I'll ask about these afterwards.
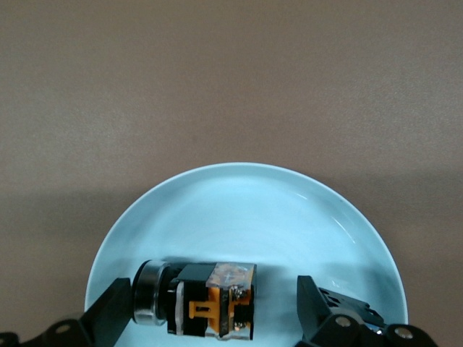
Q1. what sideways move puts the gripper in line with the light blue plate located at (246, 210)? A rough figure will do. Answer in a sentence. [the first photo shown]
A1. Compared with the fingertips, the light blue plate located at (246, 210) sits off to the side by 2 cm right.

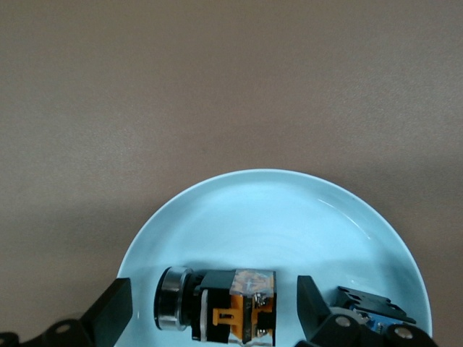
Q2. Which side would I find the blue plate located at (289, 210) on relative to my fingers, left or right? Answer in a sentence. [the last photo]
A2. With respect to the fingers, the blue plate located at (289, 210) is located on the right.

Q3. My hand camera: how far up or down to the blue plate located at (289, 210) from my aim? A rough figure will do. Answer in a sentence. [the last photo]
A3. In the wrist view, the vertical jog that puts the tool tip in line with the blue plate located at (289, 210) is 4 cm up.

